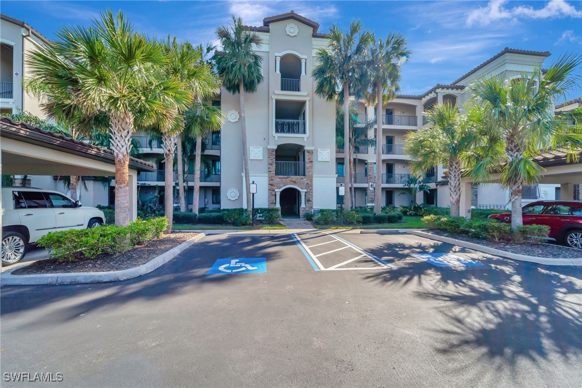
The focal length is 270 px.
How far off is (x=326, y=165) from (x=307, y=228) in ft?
24.4

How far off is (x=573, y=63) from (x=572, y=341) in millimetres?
9470

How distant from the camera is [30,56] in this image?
6715 mm

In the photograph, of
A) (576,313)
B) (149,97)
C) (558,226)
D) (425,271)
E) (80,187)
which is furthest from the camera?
(80,187)

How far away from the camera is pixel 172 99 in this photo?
817 centimetres

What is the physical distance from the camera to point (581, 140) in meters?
8.55

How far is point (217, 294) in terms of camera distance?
5.04 metres

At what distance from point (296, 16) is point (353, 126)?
32.2 ft

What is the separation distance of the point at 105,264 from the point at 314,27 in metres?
22.2

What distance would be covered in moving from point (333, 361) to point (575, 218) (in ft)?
35.9

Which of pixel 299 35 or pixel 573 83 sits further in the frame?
pixel 299 35

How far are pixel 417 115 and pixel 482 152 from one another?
19.9m

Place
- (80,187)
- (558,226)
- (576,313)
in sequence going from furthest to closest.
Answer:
(80,187)
(558,226)
(576,313)

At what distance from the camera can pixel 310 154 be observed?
21344mm

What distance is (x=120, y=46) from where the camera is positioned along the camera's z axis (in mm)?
7031

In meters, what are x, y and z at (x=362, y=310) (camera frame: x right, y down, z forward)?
(1.13, 1.86, 4.32)

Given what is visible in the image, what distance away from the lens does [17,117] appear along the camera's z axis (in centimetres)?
1305

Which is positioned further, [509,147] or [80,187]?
[80,187]

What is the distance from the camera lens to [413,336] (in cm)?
354

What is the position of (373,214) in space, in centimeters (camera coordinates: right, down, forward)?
(559, 141, 1827)

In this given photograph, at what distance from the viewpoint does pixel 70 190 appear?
52.5 ft

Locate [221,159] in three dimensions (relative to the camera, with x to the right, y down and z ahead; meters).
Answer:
(-5.50, -2.70, 21.27)

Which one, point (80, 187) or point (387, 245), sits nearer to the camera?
point (387, 245)
